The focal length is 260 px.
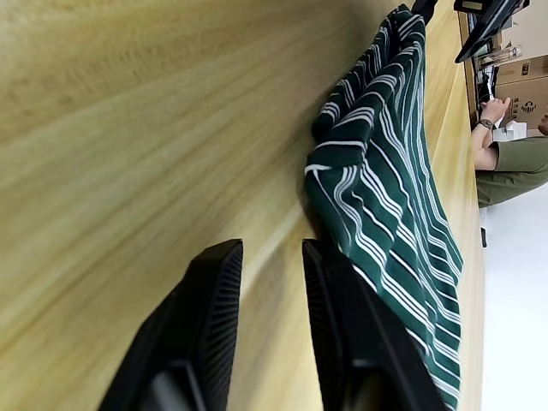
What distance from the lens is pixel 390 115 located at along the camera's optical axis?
7.46 inches

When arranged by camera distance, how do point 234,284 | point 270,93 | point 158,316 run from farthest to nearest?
point 270,93, point 234,284, point 158,316

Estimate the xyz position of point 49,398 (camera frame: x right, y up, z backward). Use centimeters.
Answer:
(-5.7, -4.5, -6.4)

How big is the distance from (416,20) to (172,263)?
0.297 metres

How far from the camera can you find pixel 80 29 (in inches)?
2.90

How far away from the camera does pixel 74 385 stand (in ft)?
0.224

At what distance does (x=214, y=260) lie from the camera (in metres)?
0.080

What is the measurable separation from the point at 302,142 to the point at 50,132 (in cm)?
11.2

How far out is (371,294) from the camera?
0.065 meters

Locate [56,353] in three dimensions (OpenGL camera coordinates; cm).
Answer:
(-5.6, -3.4, -6.6)

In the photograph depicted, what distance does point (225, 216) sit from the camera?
0.107 meters

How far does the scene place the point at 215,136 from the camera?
10.7cm

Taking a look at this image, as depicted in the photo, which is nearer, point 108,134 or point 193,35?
point 108,134

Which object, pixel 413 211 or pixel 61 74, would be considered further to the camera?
pixel 413 211

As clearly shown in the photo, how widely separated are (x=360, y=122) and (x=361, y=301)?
4.59 inches

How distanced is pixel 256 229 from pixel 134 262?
5.2 centimetres

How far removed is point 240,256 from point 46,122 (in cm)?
6.7

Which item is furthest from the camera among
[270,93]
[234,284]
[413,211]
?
[413,211]

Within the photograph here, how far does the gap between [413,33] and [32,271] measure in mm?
306

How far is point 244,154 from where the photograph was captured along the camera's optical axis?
0.385 ft

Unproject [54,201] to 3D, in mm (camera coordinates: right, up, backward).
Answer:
(-57, 5, -68)

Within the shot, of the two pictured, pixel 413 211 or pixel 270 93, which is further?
pixel 413 211

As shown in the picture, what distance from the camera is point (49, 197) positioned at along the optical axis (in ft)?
0.220
